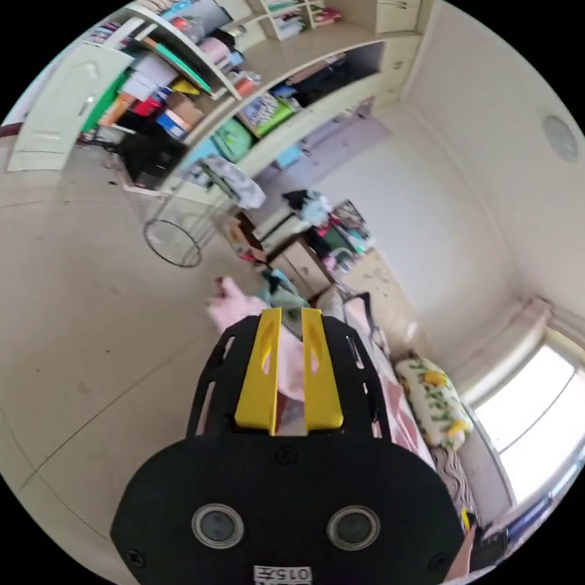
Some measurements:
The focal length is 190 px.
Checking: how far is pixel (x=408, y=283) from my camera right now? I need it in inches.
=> 87 in
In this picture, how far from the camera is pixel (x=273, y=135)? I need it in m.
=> 1.44 m
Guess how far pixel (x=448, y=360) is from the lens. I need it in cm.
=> 208 cm
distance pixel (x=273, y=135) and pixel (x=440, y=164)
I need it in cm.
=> 228 cm
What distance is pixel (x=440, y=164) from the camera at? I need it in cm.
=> 184 cm
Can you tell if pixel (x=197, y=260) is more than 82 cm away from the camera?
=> yes
